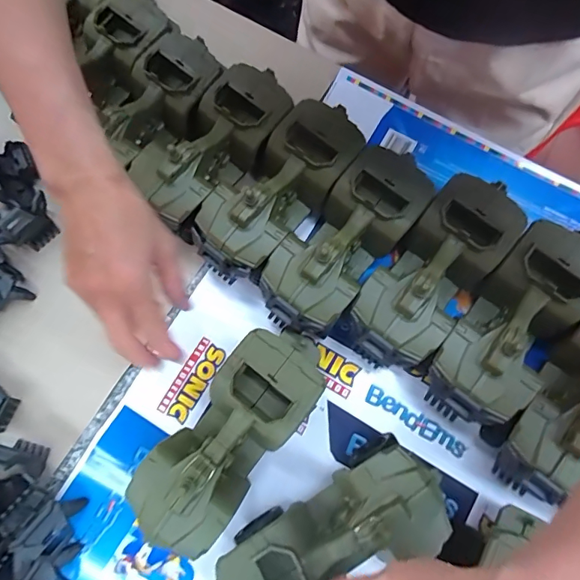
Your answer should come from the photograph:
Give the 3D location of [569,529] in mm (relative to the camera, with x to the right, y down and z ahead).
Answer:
(129, 110, 201)

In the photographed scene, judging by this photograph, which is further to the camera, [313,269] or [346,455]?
[346,455]

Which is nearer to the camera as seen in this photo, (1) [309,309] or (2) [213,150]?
(1) [309,309]

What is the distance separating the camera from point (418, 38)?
1.441 ft

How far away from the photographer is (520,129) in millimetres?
489

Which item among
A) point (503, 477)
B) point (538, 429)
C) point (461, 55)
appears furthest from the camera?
point (461, 55)

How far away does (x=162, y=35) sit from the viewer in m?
0.43

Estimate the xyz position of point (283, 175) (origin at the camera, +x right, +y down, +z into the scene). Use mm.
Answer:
(-6, -106, 393)

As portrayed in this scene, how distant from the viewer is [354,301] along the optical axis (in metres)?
0.36

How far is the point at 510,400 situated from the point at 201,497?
24.9 centimetres

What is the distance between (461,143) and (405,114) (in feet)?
0.23

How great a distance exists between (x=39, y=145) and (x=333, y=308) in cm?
24.3

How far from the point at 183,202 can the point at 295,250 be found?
11.1 centimetres

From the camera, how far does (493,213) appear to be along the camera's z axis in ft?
1.22

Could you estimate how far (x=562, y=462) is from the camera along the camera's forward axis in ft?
1.07

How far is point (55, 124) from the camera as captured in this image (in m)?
0.27

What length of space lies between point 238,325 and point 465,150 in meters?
0.30

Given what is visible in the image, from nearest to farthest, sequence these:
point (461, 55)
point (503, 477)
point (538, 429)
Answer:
1. point (538, 429)
2. point (503, 477)
3. point (461, 55)

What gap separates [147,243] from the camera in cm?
28.9

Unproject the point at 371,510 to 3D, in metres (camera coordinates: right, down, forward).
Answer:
(0.060, 0.161, 0.321)

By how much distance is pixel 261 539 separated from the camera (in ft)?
1.06

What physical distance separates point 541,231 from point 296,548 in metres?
0.32

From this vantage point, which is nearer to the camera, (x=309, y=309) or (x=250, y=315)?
(x=309, y=309)
